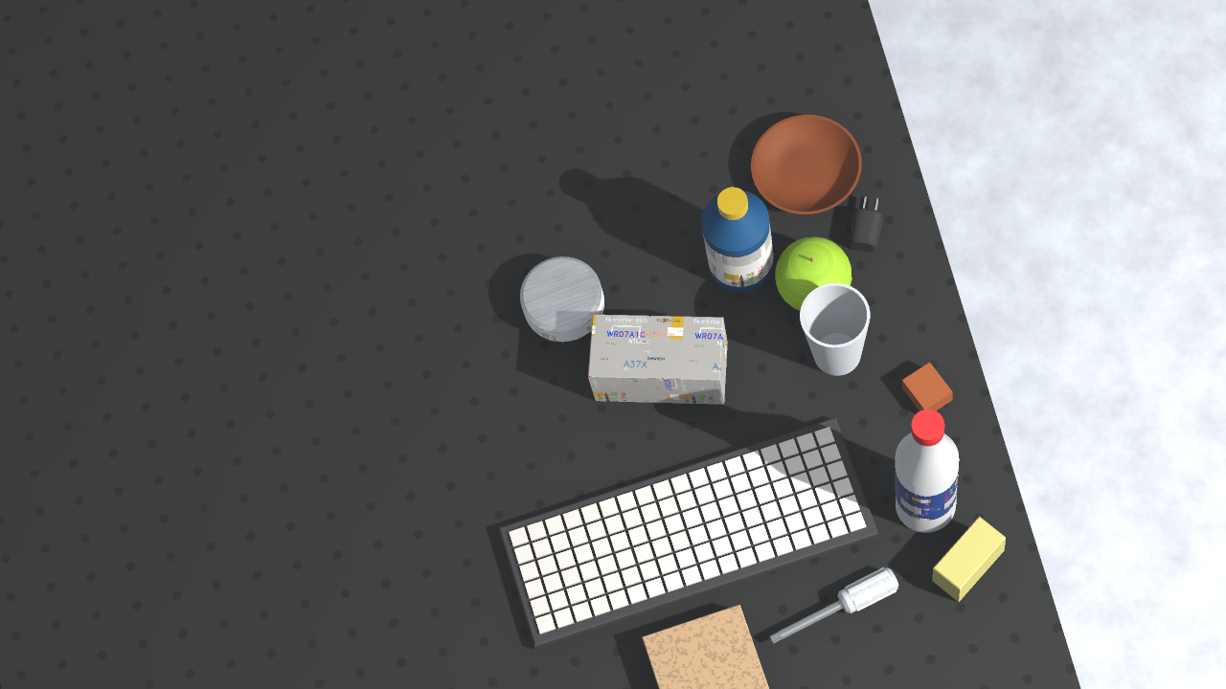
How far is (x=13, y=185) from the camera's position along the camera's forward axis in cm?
272.8

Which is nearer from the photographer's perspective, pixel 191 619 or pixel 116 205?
pixel 191 619

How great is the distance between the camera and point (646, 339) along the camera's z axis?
2.504 metres

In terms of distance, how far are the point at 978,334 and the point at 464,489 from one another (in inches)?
39.41

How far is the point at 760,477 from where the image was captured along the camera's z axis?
2493 mm

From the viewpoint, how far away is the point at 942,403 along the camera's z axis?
2.508 metres

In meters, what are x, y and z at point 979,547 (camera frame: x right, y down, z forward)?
(0.355, 0.197, 2.412)

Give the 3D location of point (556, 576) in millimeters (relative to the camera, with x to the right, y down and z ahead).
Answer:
(-57, 231, 2477)

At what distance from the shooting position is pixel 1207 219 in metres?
3.323

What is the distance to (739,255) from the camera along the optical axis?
8.201ft

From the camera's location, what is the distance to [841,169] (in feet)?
8.603

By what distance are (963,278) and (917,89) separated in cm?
29.2

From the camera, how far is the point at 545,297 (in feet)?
8.437

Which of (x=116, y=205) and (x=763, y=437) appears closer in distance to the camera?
(x=763, y=437)

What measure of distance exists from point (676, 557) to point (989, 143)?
3.733 ft

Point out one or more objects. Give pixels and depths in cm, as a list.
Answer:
- cup [835,326]: 254.4 cm
- screwdriver [850,600]: 242.8 cm

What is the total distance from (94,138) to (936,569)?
1.042 m
